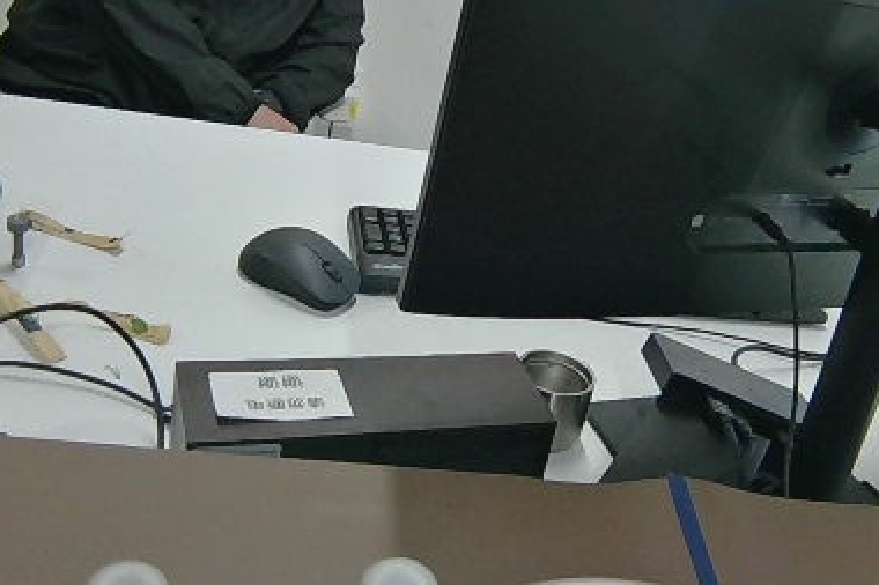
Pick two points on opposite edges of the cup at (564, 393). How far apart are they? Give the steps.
Physical size ≈ 6.1 cm
Endpoints: (551, 352), (579, 435)
Size in the image = √((579 - 551)² + (435 - 352)²) = 88 px
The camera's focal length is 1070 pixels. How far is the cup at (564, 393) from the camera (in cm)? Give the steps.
Depth = focal length × physical size / size in the image = 1070 × 6.1 / 88 = 74.2 cm
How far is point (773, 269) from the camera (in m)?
0.70
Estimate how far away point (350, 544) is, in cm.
49.2
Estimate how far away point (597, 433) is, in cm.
78.4
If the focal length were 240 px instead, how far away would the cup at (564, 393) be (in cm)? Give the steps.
Depth = focal length × physical size / size in the image = 240 × 6.1 / 88 = 16.6 cm
